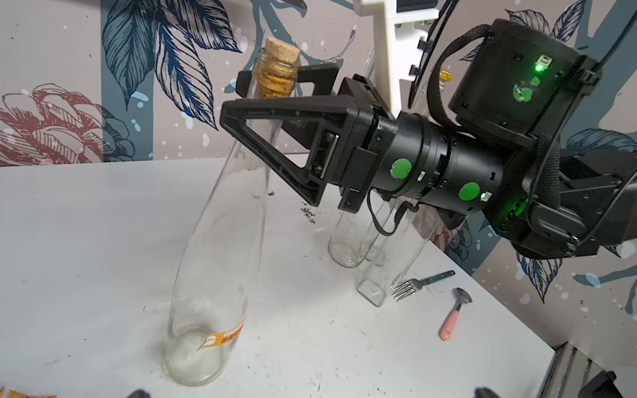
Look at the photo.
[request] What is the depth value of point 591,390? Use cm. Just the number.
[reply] 40.2
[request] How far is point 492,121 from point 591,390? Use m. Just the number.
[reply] 0.403
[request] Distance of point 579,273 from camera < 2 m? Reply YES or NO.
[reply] YES
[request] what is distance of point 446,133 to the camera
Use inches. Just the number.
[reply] 9.5
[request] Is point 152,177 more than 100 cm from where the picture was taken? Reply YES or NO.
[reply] NO
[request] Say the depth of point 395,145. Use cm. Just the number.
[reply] 21.9
